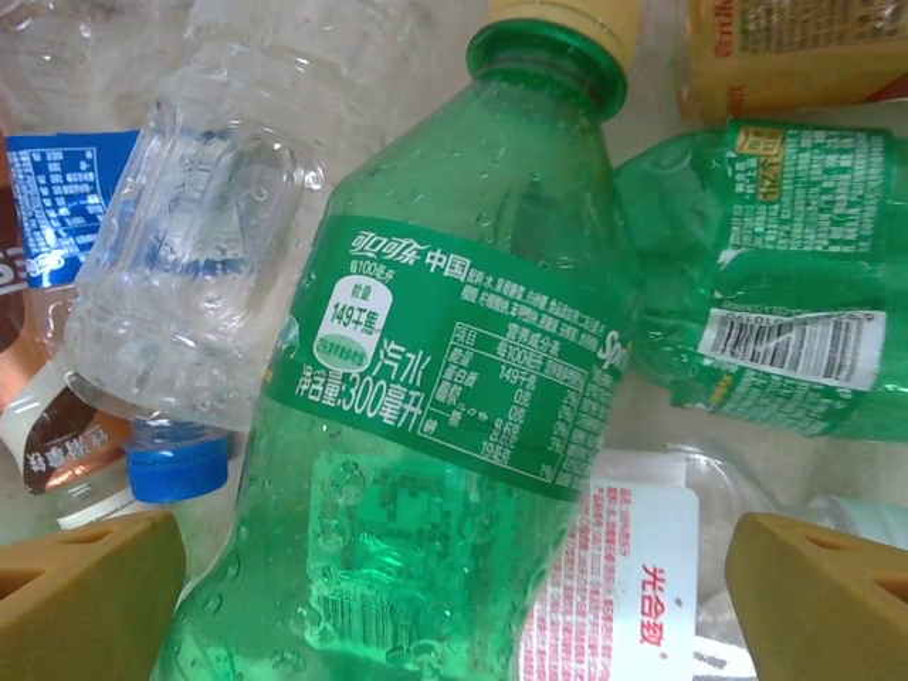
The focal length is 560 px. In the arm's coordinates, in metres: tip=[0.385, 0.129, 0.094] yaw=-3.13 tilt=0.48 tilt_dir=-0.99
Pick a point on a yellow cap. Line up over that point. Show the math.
Yellow cap: pixel (610, 21)
Spot straight below the gripper: (454, 538)
Error right in the picture ≈ 0.024 m
Error up in the picture ≈ 0.093 m
Picture right, in the arm's axes = (cos(yaw), sin(yaw)) = (cos(-3.13), sin(-3.13)) = (-1.000, -0.012)
Picture up, in the arm's axes = (-sin(yaw), cos(yaw)) = (0.012, -1.000)
Move = error right * picture right + error up * picture up = 0.024 * (-1.000, -0.012) + 0.093 * (0.012, -1.000) = (-0.023, -0.093) m
Goal = tip + move = (0.385, 0.129) + (-0.023, -0.093) = (0.362, 0.036) m
Length of the move = sqrt((-0.023)^2 + (-0.093)^2) = 0.096 m
Already lined up (within 0.02 m)? 0.096 >= 0.02, so no
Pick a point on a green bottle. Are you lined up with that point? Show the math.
Green bottle: pixel (449, 362)
Spot straight below the gripper: (454, 538)
Error right in the picture ≈ 0.002 m
Error up in the picture ≈ 0.031 m
Picture right, in the arm's axes = (cos(yaw), sin(yaw)) = (cos(-3.13), sin(-3.13)) = (-1.000, -0.012)
Picture up, in the arm's axes = (-sin(yaw), cos(yaw)) = (0.012, -1.000)
Move = error right * picture right + error up * picture up = 0.002 * (-1.000, -0.012) + 0.031 * (0.012, -1.000) = (-0.002, -0.031) m
Goal = tip + move = (0.385, 0.129) + (-0.002, -0.031) = (0.383, 0.098) m
Length of the move = sqrt((-0.002)^2 + (-0.031)^2) = 0.031 m
Lined up (within 0.02 m)? 0.031 >= 0.02, so no
